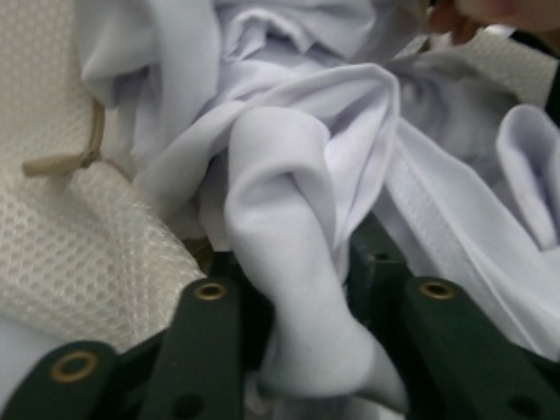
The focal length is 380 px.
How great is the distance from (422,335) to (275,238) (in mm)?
31

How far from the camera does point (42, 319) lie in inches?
3.80

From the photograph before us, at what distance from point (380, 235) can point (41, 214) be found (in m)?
0.103

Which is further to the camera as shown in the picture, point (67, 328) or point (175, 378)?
point (67, 328)

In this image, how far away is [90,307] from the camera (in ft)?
0.330

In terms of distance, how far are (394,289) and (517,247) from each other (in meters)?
0.043

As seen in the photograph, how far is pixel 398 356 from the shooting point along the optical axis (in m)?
0.075

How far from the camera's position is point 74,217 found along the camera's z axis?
0.118 m

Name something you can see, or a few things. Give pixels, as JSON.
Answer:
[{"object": "tan drawstring", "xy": [67, 161]}, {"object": "garment", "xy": [286, 175]}]

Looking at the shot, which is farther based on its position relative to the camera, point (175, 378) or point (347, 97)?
point (347, 97)

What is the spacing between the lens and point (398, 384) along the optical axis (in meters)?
0.072

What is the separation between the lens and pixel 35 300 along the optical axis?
0.097 m

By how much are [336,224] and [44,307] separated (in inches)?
3.11

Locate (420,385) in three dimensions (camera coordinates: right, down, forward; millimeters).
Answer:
(24, 30, 66)

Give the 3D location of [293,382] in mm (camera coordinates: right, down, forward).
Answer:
(2, 32, 71)

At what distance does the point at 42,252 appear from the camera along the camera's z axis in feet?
0.350

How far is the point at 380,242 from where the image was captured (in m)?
0.084

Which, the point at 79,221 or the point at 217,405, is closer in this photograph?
the point at 217,405
